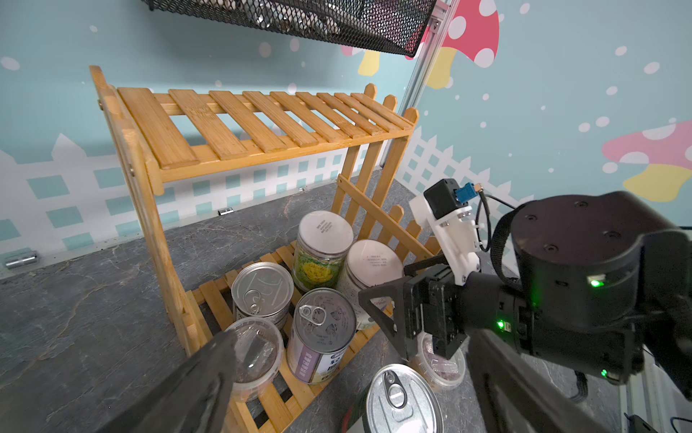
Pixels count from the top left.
The hand is nearer to either the tin can at [323, 331] or the white-lidded jar at [325, 232], and that one is the tin can.
